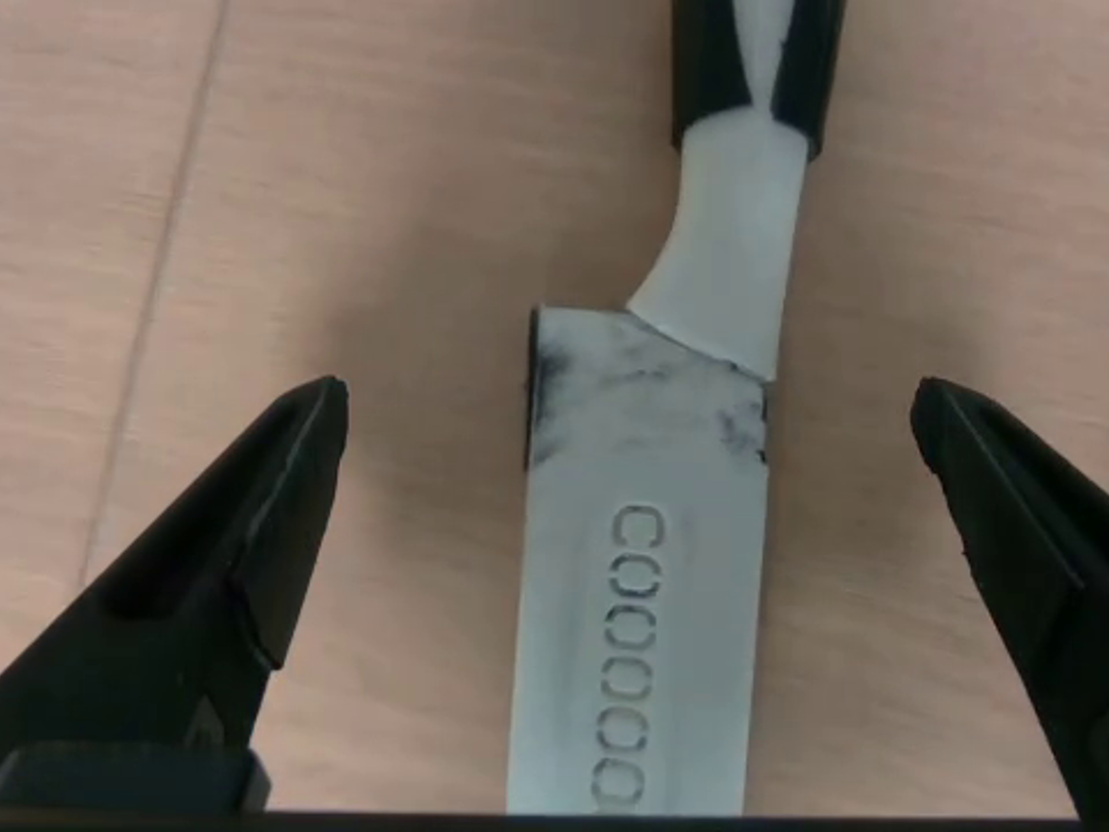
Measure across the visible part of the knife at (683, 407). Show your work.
True span ≈ 4.7 cm
Opposite edges: (530, 388), (766, 418)
Apparent span = √((766 - 530)² + (418 - 388)²) = 238 px
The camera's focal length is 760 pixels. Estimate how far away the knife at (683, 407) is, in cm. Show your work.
Depth = focal length · true span / apparent span = 760 · 4.7 / 238 = 15.0 cm
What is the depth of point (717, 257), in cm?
15.1
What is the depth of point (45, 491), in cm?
16.5
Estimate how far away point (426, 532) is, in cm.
16.3
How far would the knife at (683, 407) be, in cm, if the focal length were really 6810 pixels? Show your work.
Depth = focal length · true span / apparent span = 6810 · 4.7 / 238 = 134.5 cm
